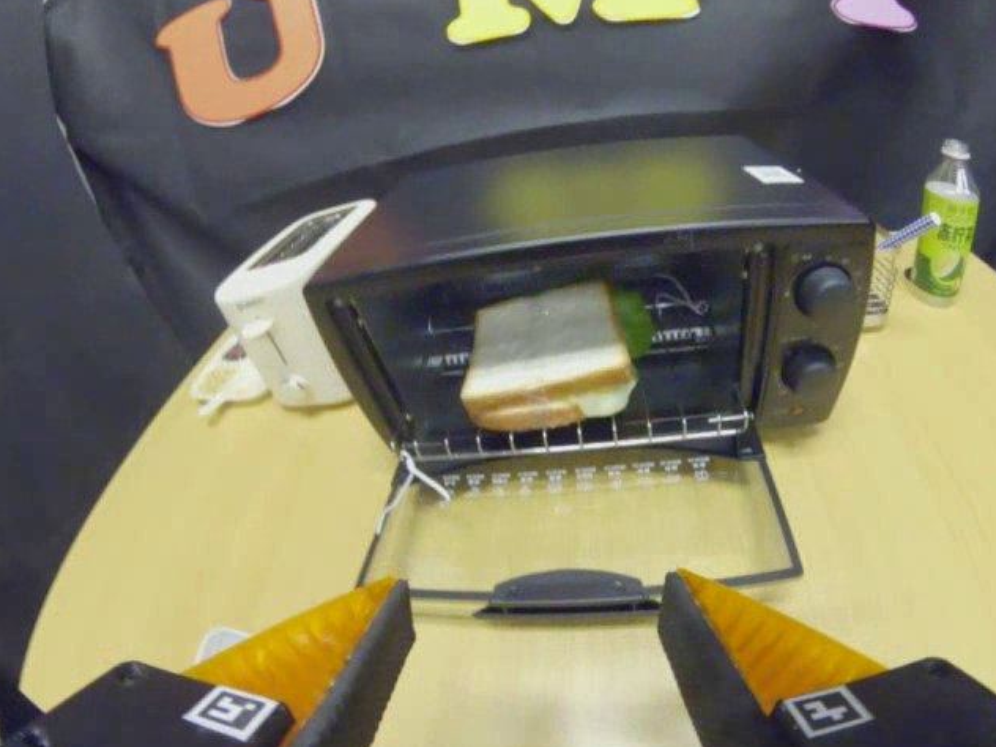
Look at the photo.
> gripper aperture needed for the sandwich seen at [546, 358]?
about 9.8 cm
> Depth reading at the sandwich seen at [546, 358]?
about 29.2 cm
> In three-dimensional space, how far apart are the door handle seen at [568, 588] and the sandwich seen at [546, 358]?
about 15.1 cm
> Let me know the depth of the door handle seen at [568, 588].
about 27.4 cm
